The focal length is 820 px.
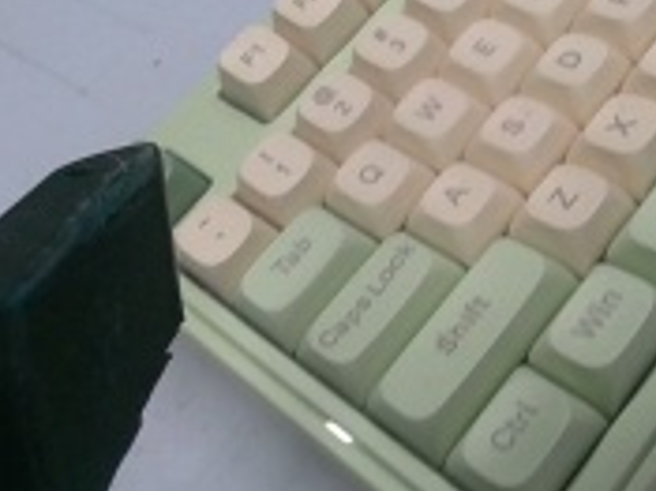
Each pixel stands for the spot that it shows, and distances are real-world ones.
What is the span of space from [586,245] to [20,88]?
227mm

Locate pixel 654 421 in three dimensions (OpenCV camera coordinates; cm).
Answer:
(5.2, 2.8, 12.5)

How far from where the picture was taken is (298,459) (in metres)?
0.174

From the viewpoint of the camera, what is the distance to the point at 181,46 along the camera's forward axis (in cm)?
27.4

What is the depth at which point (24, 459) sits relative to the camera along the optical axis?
77 millimetres

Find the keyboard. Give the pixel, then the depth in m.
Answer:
[515,151], 0.154 m

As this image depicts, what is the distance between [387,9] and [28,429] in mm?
145

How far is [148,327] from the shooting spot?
0.100 m

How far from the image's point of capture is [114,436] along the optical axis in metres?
0.090

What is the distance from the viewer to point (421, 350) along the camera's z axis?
14.0cm

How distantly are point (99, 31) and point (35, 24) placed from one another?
0.037 metres

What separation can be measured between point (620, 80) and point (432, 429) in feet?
0.263

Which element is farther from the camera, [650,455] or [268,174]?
[268,174]

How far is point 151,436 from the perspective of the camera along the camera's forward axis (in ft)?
0.635

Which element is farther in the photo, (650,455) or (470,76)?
(470,76)

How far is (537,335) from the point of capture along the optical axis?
0.453 ft

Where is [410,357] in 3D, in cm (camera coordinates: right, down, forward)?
(1.5, 1.9, 14.0)

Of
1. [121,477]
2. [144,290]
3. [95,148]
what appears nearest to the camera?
[144,290]
